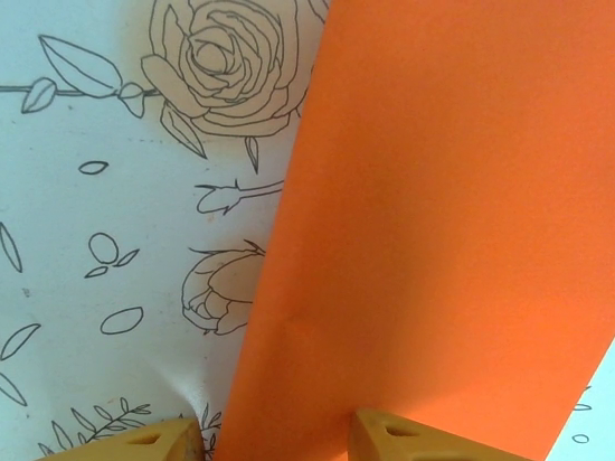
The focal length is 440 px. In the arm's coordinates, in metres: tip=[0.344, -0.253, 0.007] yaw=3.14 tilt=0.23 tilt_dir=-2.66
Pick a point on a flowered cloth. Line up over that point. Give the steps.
Flowered cloth: pixel (150, 386)
Where the gripper would land: (270, 432)
Offset right in the image ≈ -0.024 m
Offset up in the image ≈ 0.014 m
Image right, in the arm's axes = (cos(yaw), sin(yaw)) = (cos(3.14), sin(3.14)) = (-1.000, 0.002)
Image up, in the arm's axes = (-sin(yaw), cos(yaw)) = (-0.002, -1.000)
Move = offset right * image right + offset up * image up = -0.024 * (-1.000, 0.002) + 0.014 * (-0.002, -1.000) = (0.024, -0.014) m
New position = tip + move = (0.344, -0.253) + (0.024, -0.014) = (0.368, -0.267) m
Distance to move = sqrt(0.024^2 + (-0.014)^2) = 0.028 m
Lined up to begin with (within 0.02 m)? 0.028 >= 0.02, so no
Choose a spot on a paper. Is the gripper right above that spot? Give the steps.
Paper: pixel (433, 223)
Where the gripper would land: (270, 432)
Offset right in the image ≈ 0.031 m
Offset up in the image ≈ 0.044 m
Image right, in the arm's axes = (cos(yaw), sin(yaw)) = (cos(3.14), sin(3.14)) = (-1.000, 0.002)
Image up, in the arm's axes = (-sin(yaw), cos(yaw)) = (-0.002, -1.000)
Move = offset right * image right + offset up * image up = 0.031 * (-1.000, 0.002) + 0.044 * (-0.002, -1.000) = (-0.031, -0.044) m
New position = tip + move = (0.344, -0.253) + (-0.031, -0.044) = (0.313, -0.297) m
Distance to move = sqrt((-0.031)^2 + (-0.044)^2) = 0.054 m
Lined up (within 0.02 m)? 0.054 >= 0.02, so no
